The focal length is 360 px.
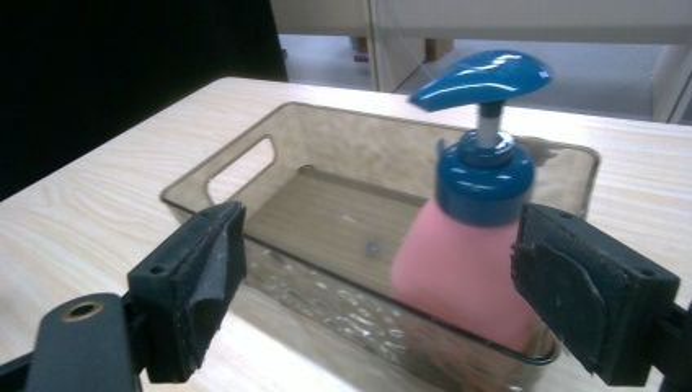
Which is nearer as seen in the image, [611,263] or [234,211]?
[611,263]

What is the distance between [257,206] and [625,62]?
2373mm

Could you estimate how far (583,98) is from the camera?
1716mm

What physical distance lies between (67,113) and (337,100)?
760mm

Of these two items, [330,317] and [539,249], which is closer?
[539,249]

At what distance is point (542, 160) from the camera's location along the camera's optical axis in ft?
0.81

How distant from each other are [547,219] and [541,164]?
0.624 feet

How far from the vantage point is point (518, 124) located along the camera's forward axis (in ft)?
1.31

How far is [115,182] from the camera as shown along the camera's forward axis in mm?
432

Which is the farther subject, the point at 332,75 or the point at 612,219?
the point at 332,75

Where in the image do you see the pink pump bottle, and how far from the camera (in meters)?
[464, 278], 0.141 meters

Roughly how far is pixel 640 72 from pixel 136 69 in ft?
7.51

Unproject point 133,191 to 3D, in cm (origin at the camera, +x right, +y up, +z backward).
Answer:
(-24.5, 0.6, -40.9)

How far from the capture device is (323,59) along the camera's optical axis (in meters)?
2.54

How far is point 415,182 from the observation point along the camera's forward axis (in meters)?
0.32

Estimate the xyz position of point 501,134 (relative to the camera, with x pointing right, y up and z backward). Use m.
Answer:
(0.058, 0.023, -0.131)

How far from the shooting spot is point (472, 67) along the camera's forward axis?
0.11 meters

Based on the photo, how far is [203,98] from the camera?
0.59 metres
